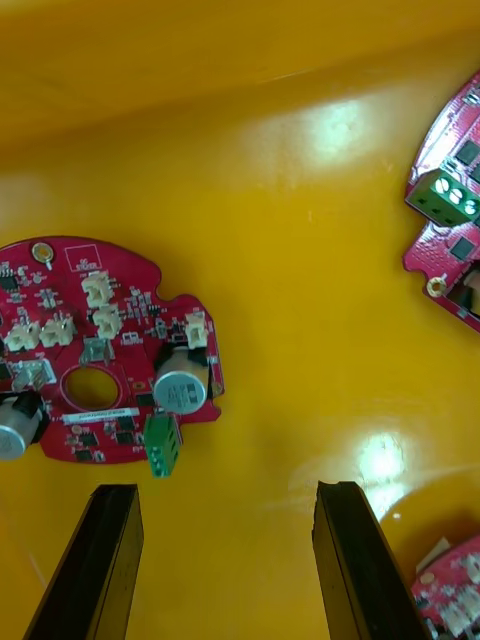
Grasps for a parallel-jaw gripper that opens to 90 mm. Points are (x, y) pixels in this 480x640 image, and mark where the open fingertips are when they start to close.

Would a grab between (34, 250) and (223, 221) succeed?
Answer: No

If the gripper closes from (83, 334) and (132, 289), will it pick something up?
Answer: No

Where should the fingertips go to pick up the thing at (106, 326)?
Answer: [[59, 309], [150, 297]]

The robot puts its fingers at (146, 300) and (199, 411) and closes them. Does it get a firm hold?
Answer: Yes

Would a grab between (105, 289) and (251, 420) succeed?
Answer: Yes

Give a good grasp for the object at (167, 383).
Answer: [[122, 355], [242, 354]]

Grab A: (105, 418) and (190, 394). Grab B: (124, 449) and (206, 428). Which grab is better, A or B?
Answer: B

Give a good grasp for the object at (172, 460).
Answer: [[124, 445], [206, 433]]

